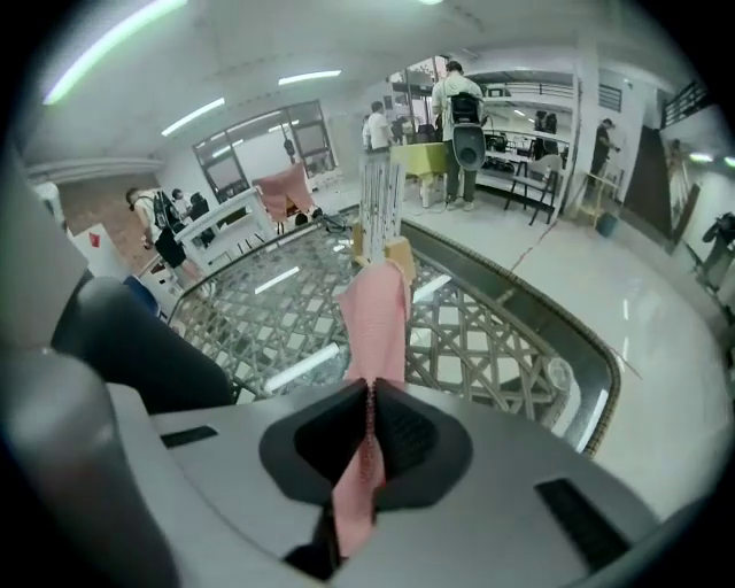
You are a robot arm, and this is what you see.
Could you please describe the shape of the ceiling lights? Long, narrow strips
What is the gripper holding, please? The gripper is holding a piece of pink cloth.
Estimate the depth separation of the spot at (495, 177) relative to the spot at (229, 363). Roughly 194.7 centimetres farther from the camera.
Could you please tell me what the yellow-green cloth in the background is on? The yellow-green cloth is draped over a table.
